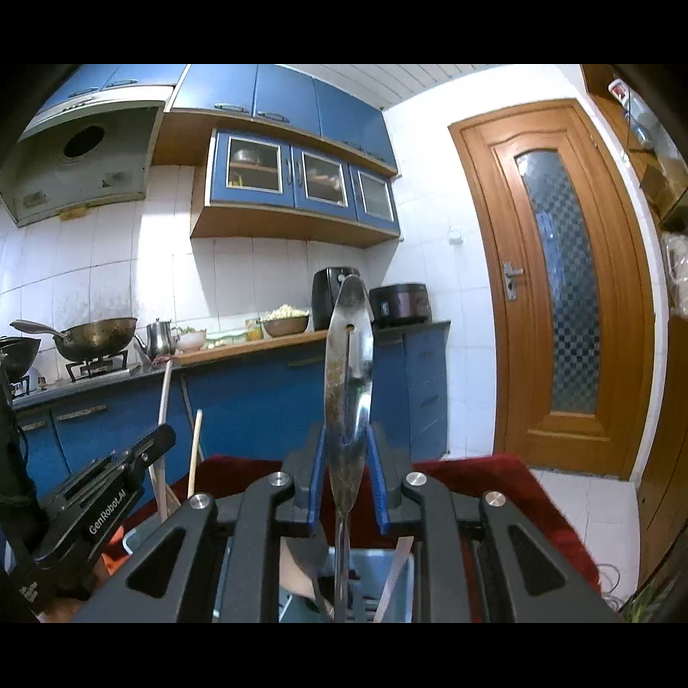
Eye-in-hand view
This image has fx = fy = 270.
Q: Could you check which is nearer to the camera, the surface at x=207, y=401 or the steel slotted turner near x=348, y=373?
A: The steel slotted turner near x=348, y=373
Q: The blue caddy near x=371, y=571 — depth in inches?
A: About 4.7 inches
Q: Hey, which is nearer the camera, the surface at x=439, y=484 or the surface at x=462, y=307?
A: The surface at x=439, y=484
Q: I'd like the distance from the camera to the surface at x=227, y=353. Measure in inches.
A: About 22.9 inches
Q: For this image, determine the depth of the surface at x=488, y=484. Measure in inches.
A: About 11.2 inches
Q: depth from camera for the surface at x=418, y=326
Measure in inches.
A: About 44.3 inches
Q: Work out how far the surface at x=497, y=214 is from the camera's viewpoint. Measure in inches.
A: About 38.4 inches
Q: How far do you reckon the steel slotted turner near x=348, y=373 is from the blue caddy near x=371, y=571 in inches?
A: About 4.7 inches
